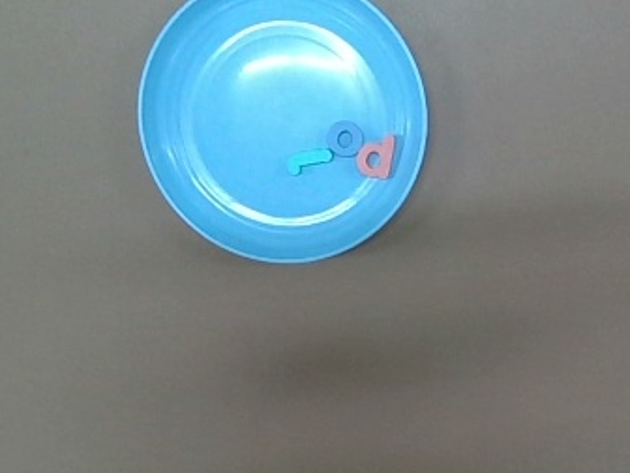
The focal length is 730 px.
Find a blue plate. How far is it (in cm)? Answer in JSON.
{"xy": [284, 102], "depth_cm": 51.6}
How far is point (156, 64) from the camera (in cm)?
49.2
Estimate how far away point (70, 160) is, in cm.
52.6
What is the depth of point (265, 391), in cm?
57.4
